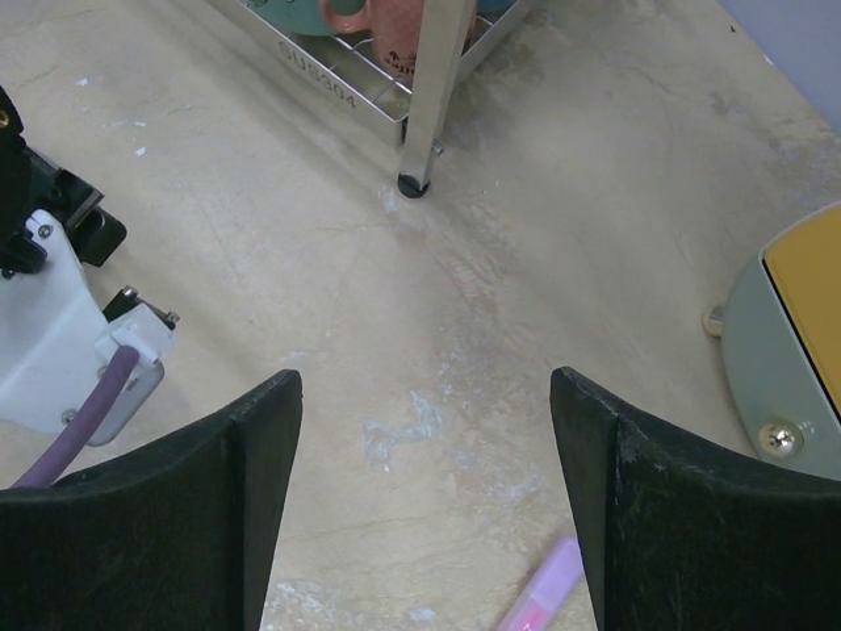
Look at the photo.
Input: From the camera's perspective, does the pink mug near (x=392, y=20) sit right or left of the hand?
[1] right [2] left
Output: 2
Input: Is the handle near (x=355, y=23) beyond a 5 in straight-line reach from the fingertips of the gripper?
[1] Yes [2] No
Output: 1
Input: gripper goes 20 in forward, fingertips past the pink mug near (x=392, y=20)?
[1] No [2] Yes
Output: 2
